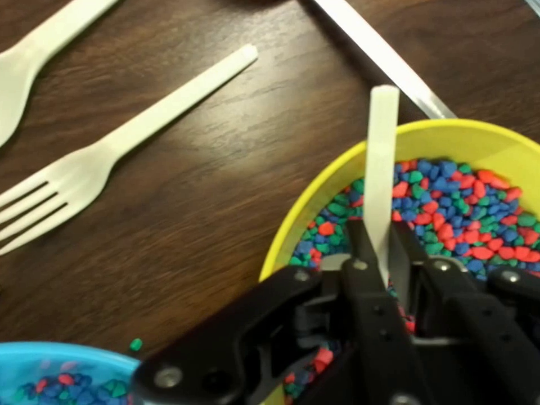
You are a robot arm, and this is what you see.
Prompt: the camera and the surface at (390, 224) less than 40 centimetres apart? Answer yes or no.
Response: yes

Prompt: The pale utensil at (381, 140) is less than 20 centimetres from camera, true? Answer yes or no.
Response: yes

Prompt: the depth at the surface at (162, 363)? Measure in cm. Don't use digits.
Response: nine centimetres

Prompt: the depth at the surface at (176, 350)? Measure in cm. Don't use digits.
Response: nine centimetres

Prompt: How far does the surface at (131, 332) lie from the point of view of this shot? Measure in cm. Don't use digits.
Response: twenty centimetres

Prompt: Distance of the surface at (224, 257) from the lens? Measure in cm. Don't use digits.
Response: twenty-one centimetres

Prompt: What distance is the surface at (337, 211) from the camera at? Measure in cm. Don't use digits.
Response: twenty centimetres

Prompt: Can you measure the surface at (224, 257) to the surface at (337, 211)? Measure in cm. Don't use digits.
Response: six centimetres

